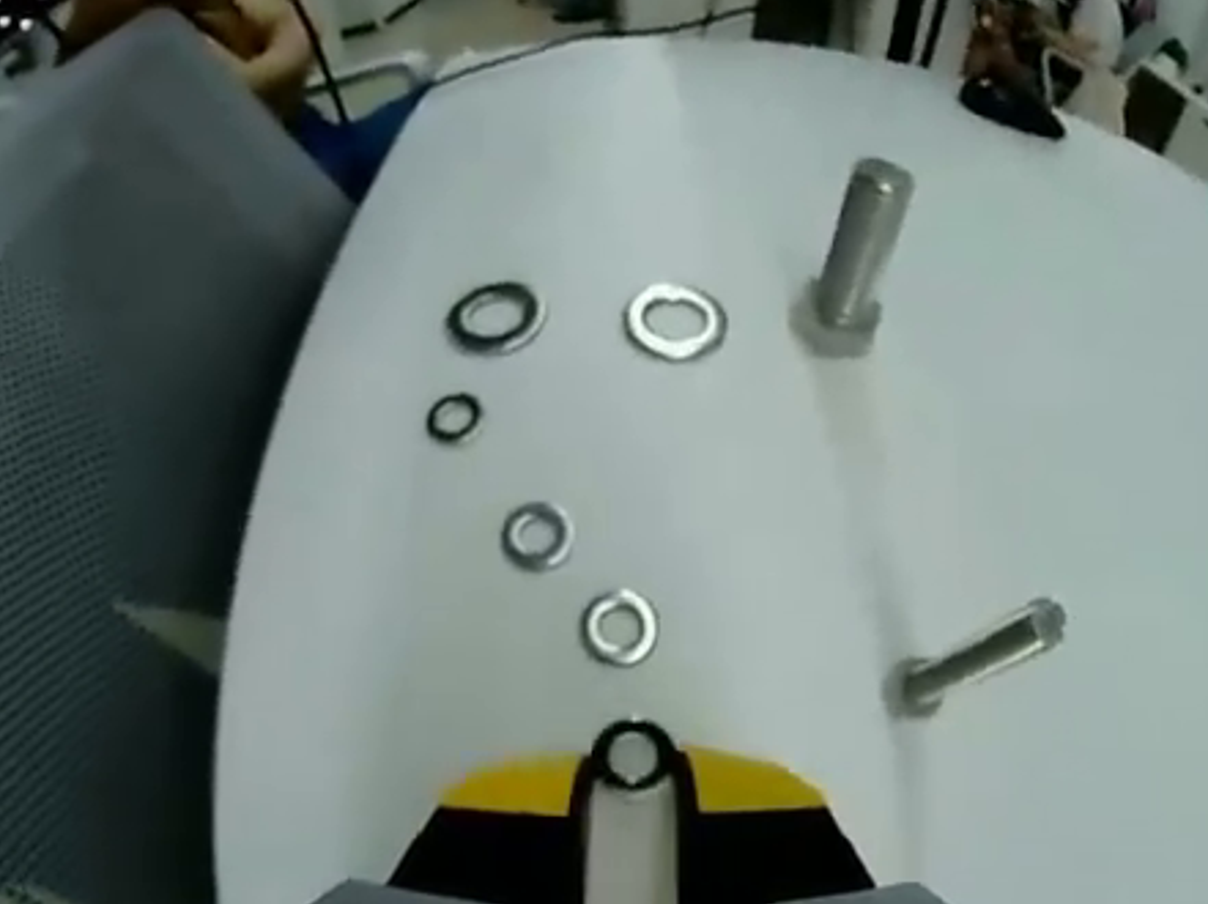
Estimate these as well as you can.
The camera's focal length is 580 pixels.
| object width the small washer located at (x=620, y=653) | 2 centimetres |
| lens-to-small washer located at (x=620, y=653) distance | 14 centimetres |
